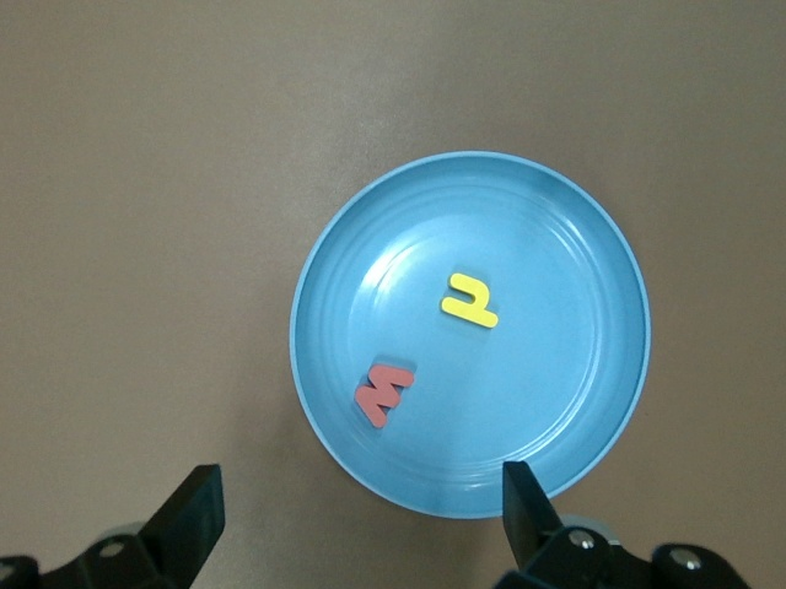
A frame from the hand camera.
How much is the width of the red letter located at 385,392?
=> 2.2 cm.
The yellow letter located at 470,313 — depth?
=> 26.7 cm.
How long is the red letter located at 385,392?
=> 3.1 cm.
